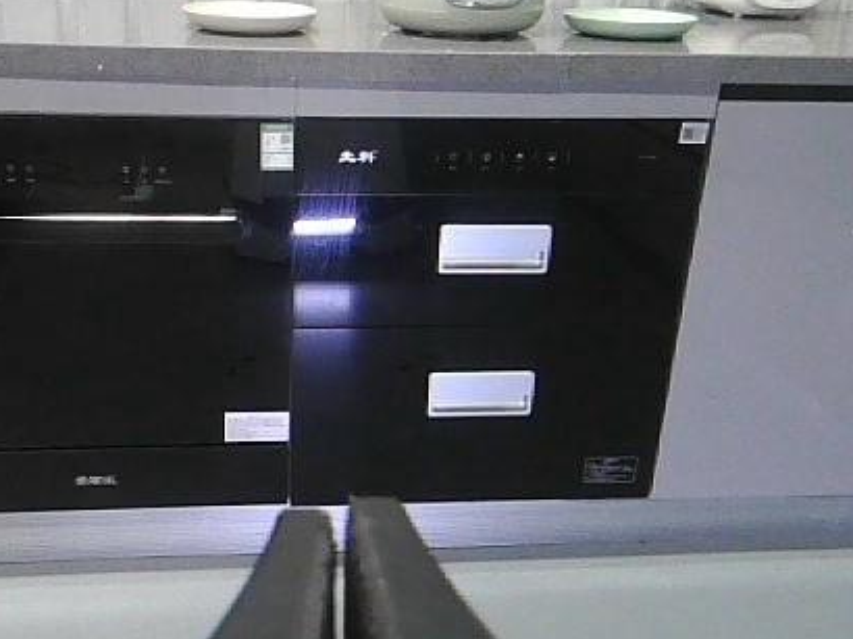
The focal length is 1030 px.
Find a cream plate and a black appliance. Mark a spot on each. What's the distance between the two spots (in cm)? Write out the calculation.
Cream plate: at (227, 13), depth: about 154.0 cm
Black appliance: at (80, 292), depth: about 145.9 cm
Gap across the image: about 46.3 cm
Depth gap = 154.0 - 145.9 = 8.1 cm
Straight-line distance = sqrt(gap across the image^2 + depth gap^2) = sqrt(46.3^2 + 8.1^2) = 47.0 cm
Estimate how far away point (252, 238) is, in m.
1.46
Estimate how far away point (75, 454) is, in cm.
156.1
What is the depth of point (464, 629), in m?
0.09
